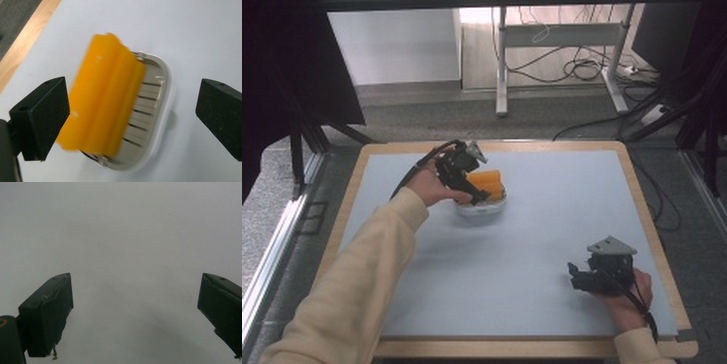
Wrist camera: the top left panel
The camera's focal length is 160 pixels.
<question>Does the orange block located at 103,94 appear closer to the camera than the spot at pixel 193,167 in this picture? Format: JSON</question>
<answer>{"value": true}</answer>
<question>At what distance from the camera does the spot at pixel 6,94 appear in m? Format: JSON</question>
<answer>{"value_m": 0.265}</answer>
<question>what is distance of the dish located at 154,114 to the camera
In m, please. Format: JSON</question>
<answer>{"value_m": 0.170}</answer>
